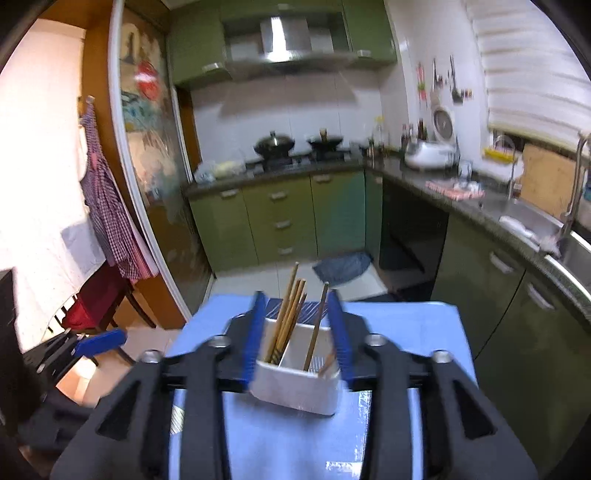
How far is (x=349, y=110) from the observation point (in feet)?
5.87

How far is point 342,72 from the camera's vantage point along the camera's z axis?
160.8cm

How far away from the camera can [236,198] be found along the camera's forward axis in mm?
1521

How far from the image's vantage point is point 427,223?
0.90 meters

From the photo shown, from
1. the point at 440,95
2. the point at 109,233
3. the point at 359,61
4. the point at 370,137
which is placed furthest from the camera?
the point at 370,137

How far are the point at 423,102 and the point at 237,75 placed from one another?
4.715 feet

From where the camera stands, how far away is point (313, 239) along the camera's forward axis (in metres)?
1.76

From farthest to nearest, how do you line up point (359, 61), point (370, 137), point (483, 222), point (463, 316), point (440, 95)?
1. point (370, 137)
2. point (359, 61)
3. point (440, 95)
4. point (463, 316)
5. point (483, 222)

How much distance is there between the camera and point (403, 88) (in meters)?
1.34

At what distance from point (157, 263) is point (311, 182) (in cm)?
109.6

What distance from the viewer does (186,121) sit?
153.6 cm

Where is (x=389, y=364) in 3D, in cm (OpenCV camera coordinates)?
(3.1, 4.0, 6.2)

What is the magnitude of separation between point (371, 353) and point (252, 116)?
81.02 inches

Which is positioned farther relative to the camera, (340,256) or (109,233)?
(340,256)

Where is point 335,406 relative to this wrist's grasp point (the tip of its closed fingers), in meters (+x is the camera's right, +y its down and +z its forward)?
(0.055, 0.181, 0.114)

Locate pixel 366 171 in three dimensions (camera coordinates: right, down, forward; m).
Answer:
(0.508, -0.502, 1.485)

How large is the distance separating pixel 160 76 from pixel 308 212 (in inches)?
59.23

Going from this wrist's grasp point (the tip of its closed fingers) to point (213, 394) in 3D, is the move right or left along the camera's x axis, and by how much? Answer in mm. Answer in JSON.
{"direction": "left", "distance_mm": 25}

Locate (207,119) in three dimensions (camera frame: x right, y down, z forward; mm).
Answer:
(-761, -1097, 1700)

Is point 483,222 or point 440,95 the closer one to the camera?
point 483,222

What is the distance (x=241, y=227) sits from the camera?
1.64 meters

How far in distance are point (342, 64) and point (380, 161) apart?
0.86 metres

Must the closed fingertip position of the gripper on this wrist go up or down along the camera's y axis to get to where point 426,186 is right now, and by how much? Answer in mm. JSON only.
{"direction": "up", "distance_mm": 301}

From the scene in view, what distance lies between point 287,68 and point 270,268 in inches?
65.30

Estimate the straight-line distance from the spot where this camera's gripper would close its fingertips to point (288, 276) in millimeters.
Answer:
1683

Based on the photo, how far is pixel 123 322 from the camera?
1434 millimetres

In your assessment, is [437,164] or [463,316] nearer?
[463,316]
